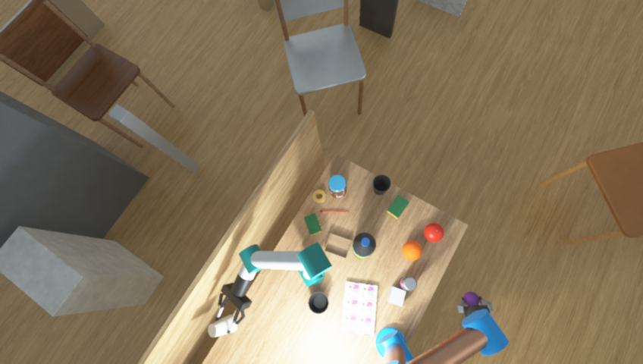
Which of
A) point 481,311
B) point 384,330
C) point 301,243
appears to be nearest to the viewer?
point 481,311

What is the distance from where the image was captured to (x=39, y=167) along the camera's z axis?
159.6 centimetres

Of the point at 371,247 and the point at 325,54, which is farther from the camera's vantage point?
the point at 325,54

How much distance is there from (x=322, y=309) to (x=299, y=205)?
694mm

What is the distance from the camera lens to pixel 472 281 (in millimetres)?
1962

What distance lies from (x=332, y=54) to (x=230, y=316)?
153.7 centimetres

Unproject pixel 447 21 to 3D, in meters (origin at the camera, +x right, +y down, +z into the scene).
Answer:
(0.982, -1.247, 2.504)

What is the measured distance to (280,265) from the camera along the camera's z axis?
3.461ft

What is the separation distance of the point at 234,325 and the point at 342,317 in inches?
17.33

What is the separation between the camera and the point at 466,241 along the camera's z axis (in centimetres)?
203.1

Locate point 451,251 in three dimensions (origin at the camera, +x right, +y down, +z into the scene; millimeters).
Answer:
(574, 306, 1421)

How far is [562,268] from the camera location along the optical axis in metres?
1.945

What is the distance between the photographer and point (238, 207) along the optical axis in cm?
220.9

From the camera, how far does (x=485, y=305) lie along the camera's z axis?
3.753ft

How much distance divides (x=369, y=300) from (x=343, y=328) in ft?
0.525

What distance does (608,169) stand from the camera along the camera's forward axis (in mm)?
1636

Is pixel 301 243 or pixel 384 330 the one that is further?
pixel 301 243
